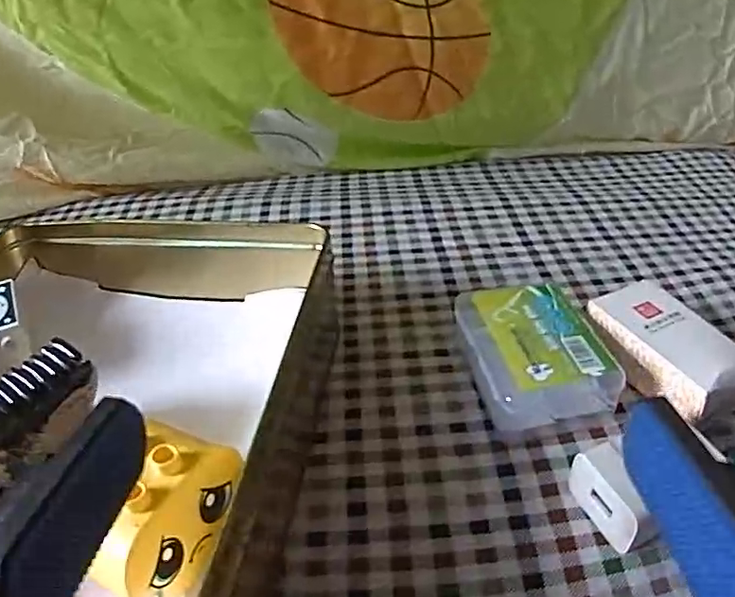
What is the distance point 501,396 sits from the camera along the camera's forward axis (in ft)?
0.69

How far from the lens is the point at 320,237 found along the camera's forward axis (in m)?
0.26

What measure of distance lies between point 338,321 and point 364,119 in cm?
18.4

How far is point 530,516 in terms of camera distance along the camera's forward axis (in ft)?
0.62

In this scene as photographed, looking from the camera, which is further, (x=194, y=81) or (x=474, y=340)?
(x=194, y=81)

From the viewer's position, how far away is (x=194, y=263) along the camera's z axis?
0.29 meters

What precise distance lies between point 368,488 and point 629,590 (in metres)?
0.10

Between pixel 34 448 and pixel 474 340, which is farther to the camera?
pixel 474 340

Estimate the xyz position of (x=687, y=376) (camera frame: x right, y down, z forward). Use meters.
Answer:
(0.125, 0.033, 0.202)

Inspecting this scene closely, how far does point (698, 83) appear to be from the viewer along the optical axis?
420mm

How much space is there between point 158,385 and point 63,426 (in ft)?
0.20

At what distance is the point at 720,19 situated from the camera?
0.39 meters

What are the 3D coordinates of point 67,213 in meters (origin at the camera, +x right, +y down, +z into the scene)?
(-0.242, -0.063, 0.418)

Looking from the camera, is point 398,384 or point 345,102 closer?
point 398,384

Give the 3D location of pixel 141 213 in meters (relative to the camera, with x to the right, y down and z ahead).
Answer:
(-0.170, -0.061, 0.407)

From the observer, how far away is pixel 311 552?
0.18 metres

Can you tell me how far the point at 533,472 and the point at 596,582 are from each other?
0.05m

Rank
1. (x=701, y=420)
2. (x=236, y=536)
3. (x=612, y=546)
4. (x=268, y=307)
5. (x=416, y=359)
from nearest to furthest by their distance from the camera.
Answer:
1. (x=236, y=536)
2. (x=612, y=546)
3. (x=701, y=420)
4. (x=416, y=359)
5. (x=268, y=307)

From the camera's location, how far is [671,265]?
0.32m

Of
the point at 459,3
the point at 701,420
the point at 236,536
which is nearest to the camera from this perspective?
the point at 236,536

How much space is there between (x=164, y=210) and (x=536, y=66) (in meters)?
0.30

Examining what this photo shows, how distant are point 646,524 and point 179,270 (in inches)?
9.72

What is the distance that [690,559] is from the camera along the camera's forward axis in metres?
0.08
